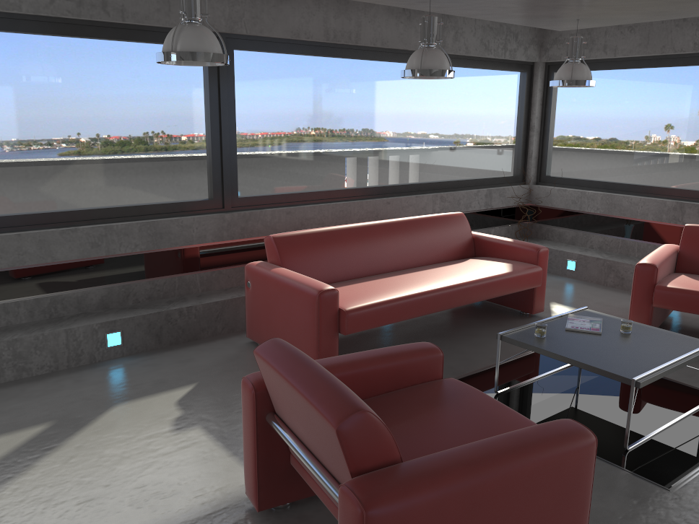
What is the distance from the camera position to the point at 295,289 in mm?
4496

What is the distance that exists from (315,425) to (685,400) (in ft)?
10.0

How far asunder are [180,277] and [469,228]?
2795mm

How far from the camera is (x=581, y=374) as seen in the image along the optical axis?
4.64 m

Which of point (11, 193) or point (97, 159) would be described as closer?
point (11, 193)

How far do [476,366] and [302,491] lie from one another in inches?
83.6

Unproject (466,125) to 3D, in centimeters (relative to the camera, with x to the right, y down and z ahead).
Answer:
(135, -158, 742)

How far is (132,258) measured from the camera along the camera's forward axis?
513 centimetres

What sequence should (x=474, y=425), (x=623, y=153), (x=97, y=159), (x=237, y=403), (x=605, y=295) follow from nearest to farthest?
(x=474, y=425)
(x=237, y=403)
(x=97, y=159)
(x=605, y=295)
(x=623, y=153)

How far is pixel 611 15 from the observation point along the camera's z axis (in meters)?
5.32

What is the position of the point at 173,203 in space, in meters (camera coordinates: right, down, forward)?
(-1.46, -0.49, 5.35)

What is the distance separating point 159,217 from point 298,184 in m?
1.43

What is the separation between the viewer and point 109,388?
432 cm

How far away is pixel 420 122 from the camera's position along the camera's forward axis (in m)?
6.97

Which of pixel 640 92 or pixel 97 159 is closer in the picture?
pixel 97 159

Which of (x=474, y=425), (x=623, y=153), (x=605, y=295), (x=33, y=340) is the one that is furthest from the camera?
(x=623, y=153)

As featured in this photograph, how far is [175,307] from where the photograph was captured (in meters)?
5.12

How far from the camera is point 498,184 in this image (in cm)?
786

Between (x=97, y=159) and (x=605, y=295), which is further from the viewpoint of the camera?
(x=605, y=295)

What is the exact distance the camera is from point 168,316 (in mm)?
5066

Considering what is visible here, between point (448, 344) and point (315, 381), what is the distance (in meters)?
3.05

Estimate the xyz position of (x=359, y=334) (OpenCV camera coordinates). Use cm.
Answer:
(8, 62, 543)

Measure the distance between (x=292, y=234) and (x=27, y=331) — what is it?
6.71 ft
